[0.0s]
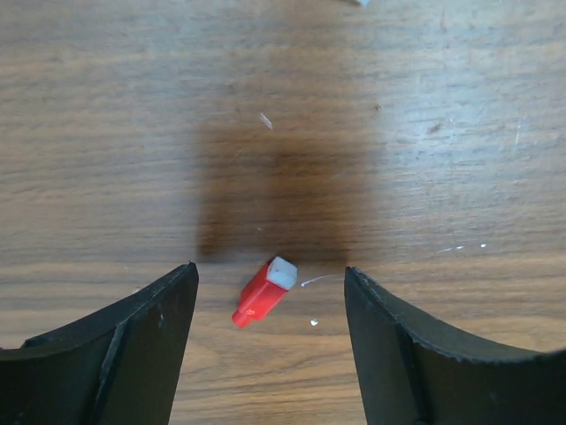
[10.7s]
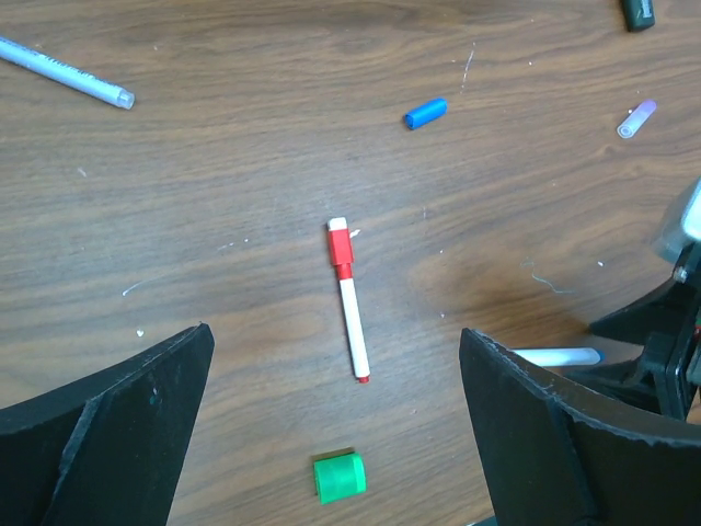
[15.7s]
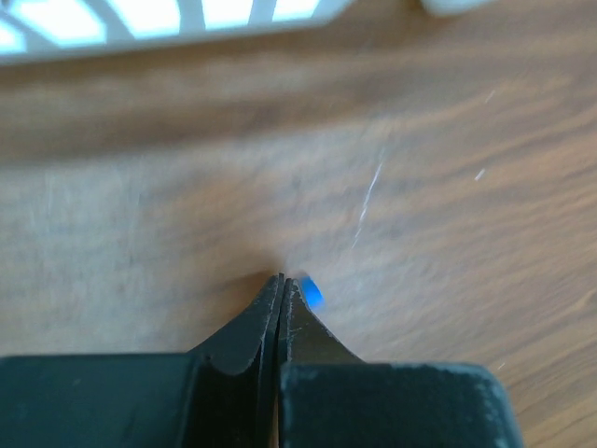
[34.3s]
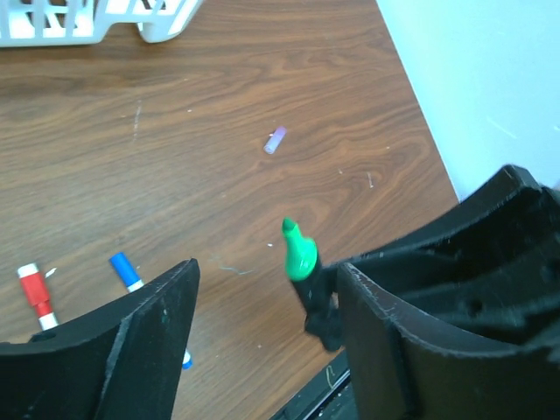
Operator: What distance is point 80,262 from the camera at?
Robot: About 287 mm
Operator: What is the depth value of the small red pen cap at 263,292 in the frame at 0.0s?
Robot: About 150 mm
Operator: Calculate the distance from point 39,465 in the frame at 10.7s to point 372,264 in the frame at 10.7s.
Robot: About 244 mm
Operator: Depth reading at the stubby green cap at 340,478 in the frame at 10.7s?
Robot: About 272 mm
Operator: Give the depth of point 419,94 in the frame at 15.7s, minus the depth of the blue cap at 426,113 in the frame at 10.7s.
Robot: -141 mm
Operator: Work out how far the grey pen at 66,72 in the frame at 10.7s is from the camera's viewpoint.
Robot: About 249 mm
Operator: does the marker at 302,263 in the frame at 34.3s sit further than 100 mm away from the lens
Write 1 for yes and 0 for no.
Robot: 1
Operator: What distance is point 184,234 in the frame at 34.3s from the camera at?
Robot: About 344 mm
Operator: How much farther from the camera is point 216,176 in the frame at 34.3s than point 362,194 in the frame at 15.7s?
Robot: 212 mm
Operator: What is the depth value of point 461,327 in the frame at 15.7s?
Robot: About 182 mm
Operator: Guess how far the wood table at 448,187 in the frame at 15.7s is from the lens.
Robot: About 174 mm
